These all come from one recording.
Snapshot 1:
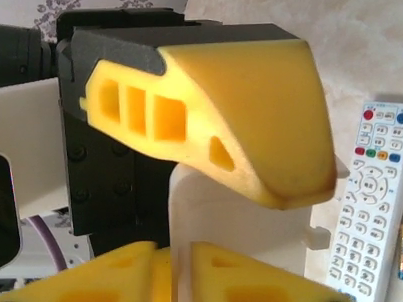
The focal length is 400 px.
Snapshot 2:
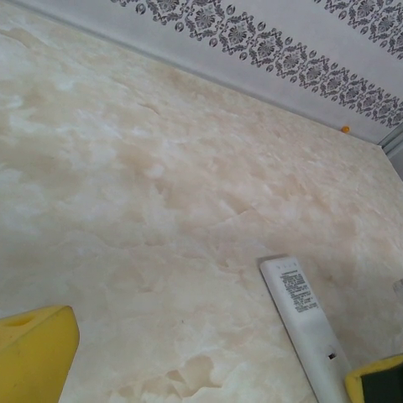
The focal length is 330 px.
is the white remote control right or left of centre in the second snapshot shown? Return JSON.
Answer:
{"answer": "right"}
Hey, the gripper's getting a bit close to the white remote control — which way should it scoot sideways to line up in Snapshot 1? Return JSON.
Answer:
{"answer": "right"}
